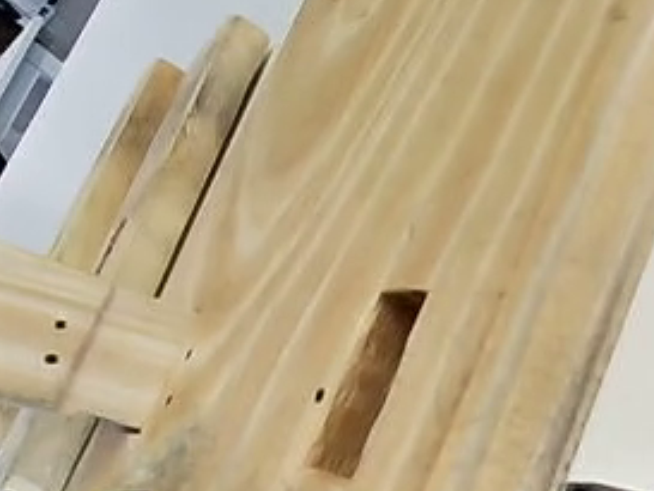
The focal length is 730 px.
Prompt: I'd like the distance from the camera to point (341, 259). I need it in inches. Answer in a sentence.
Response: Along the camera's viewing axis, point (341, 259) is 6.8 in out.

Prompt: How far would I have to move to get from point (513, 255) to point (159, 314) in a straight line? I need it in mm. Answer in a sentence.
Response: A straight line from point (513, 255) to point (159, 314) would be 114 mm long.

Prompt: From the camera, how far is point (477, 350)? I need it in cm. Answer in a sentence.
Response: Point (477, 350) is at a depth of 12.1 cm.

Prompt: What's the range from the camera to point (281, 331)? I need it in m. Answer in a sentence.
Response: The distance from the camera to point (281, 331) is 0.175 m.

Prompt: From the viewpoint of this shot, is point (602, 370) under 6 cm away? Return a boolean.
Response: false

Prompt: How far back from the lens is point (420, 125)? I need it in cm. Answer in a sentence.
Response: In camera coordinates, point (420, 125) has a depth of 18.1 cm.

